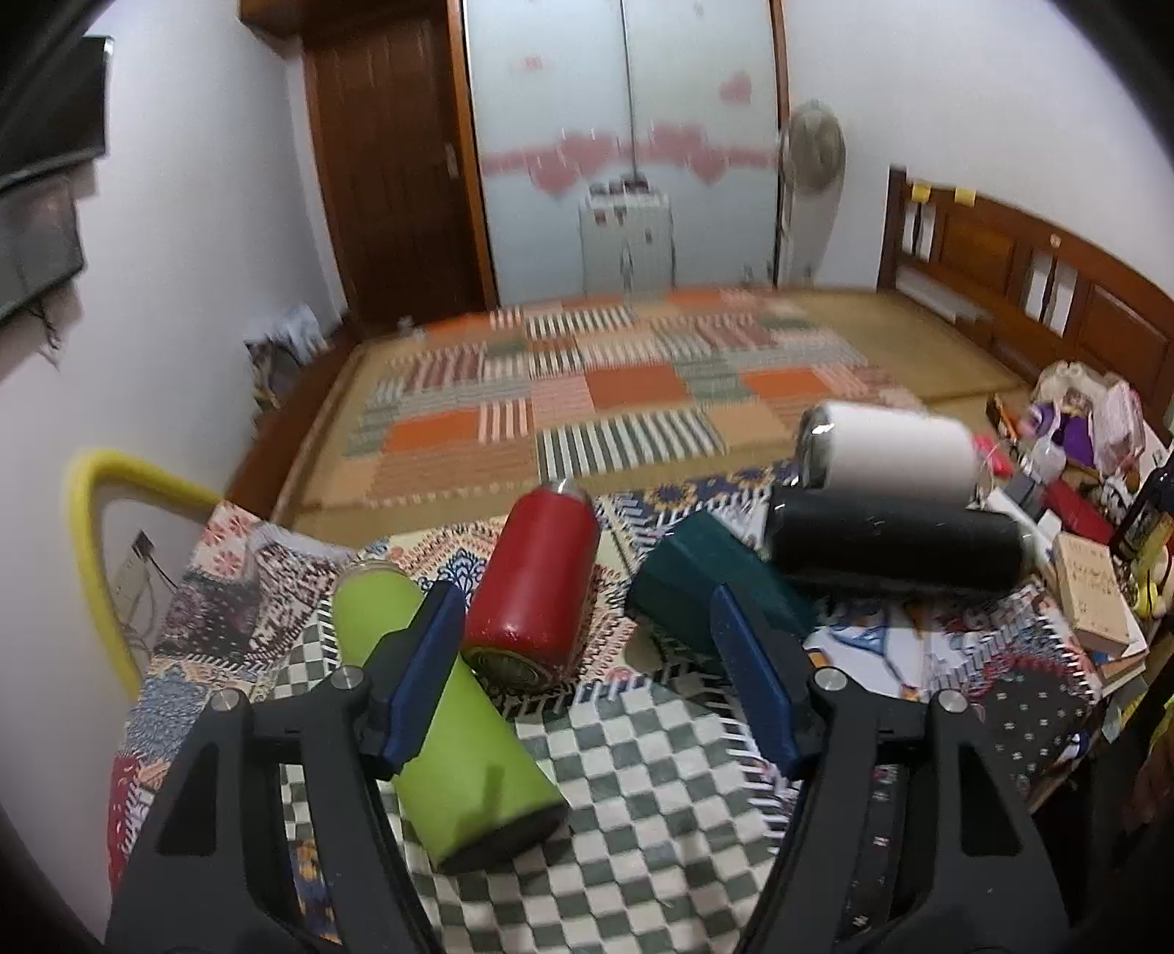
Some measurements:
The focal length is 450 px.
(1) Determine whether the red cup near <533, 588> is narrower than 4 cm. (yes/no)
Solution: no
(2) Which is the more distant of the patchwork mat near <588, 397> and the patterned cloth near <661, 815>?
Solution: The patchwork mat is farther.
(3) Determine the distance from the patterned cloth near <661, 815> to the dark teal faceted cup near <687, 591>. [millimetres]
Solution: Somewhere around 112 mm.
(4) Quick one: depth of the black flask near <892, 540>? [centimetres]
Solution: About 21.0 cm.
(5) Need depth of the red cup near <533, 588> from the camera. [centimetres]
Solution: Estimated at 21.9 cm.
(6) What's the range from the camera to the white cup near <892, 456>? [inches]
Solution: It's about 9.6 in away.
